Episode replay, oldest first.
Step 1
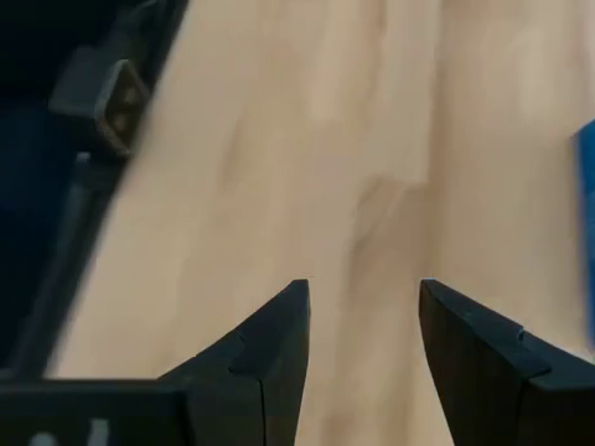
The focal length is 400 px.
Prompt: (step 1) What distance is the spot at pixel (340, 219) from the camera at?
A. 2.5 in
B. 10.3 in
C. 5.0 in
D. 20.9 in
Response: B

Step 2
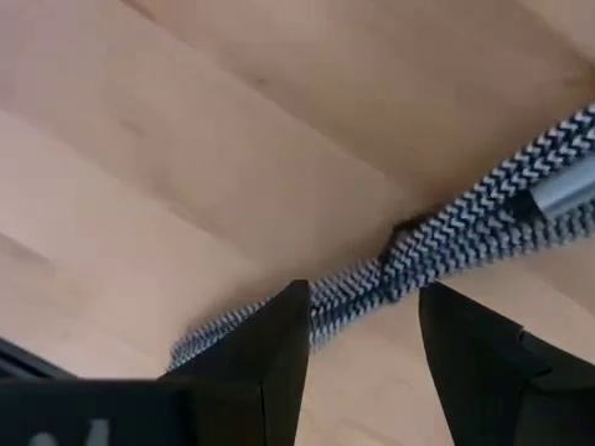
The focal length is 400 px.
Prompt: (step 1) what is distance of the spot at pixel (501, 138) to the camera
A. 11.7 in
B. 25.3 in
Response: A

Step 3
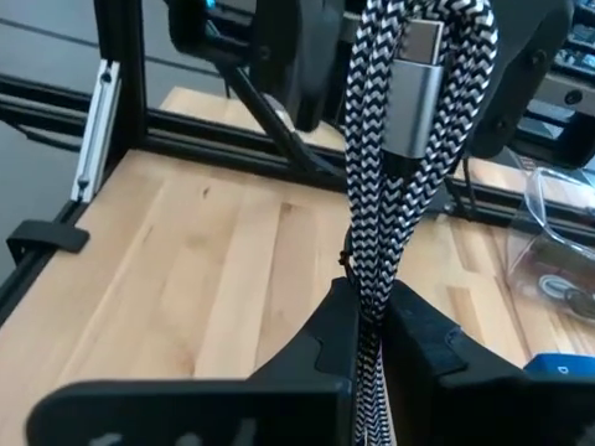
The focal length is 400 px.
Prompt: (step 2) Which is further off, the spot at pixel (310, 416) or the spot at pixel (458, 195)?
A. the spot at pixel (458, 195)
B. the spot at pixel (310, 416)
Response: B

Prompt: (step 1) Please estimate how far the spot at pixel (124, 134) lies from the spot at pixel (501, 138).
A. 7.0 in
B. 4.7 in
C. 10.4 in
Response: C

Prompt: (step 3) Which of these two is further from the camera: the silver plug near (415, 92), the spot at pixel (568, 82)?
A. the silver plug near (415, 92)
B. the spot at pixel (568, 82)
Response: B

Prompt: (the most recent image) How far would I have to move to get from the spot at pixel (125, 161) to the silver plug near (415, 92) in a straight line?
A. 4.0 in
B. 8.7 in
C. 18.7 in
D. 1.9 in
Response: C

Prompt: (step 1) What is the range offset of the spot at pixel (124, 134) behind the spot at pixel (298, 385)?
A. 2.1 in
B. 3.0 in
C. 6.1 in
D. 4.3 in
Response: C

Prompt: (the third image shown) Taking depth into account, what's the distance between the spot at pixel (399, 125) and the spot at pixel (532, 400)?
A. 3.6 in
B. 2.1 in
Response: B

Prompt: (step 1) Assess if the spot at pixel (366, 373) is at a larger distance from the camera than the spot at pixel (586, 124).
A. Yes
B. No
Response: B

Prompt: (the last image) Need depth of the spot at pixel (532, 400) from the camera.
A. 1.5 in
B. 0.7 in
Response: A

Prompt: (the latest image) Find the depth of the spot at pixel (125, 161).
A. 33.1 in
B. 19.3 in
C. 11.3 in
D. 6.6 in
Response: B

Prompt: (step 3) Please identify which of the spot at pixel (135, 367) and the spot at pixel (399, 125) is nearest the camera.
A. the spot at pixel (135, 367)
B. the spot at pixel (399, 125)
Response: B

